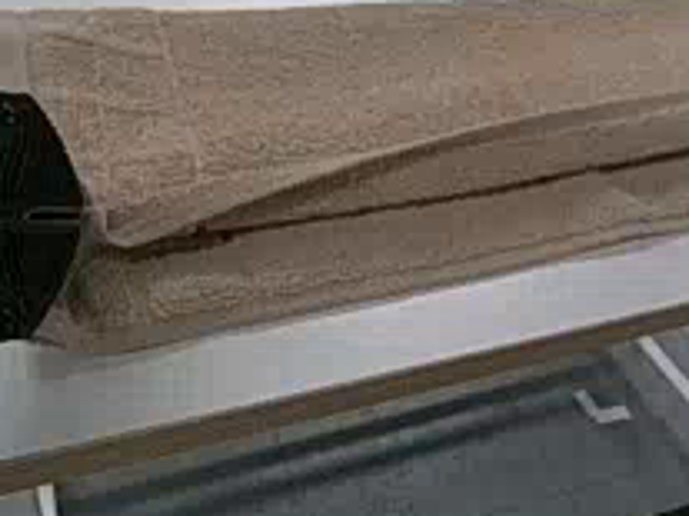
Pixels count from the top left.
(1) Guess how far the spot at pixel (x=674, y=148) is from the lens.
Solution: 0.328 m
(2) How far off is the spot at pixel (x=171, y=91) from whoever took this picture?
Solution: 0.282 m
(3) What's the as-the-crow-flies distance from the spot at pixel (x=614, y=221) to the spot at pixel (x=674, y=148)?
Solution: 0.071 m
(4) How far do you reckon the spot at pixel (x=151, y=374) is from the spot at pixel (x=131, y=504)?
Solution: 0.906 m
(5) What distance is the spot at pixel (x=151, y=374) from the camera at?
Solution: 0.204 m
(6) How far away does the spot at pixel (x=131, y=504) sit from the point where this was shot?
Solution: 1.019 m
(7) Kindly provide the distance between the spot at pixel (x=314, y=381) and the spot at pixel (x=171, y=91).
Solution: 0.137 m
